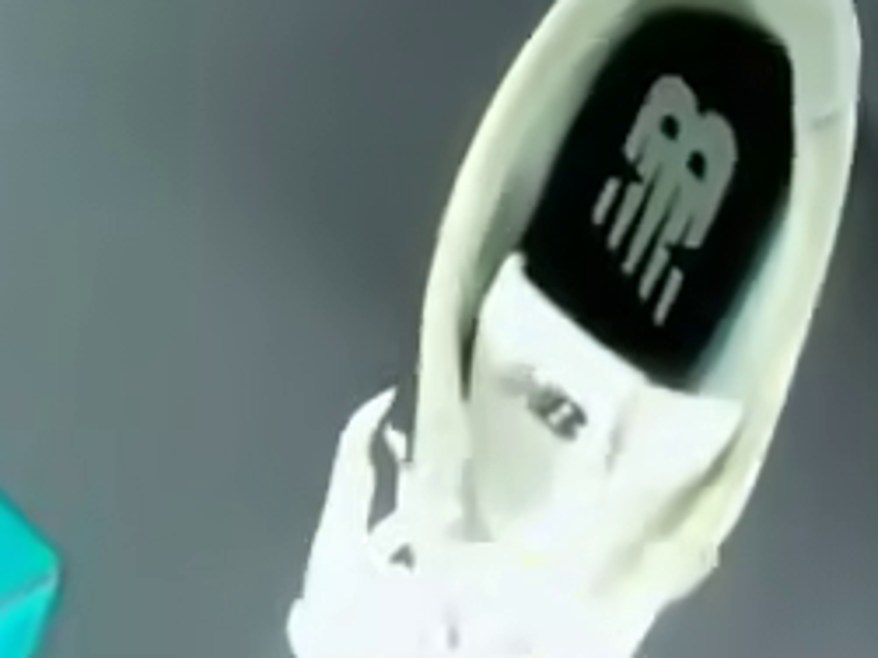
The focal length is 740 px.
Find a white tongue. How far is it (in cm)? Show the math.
Location: (571, 435)
Edges: (469, 373), (658, 499)
Size in pixels = √((658 − 469)² + (499 − 373)²) = 227 px
Actual size ≈ 4.2 cm
Depth = focal length × actual size / size in pixels = 740 × 4.2 / 227 = 13.7 cm
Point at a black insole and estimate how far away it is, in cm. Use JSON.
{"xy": [673, 173], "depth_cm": 16.8}
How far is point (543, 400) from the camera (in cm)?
13.1
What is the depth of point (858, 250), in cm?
19.9
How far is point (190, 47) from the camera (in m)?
0.239
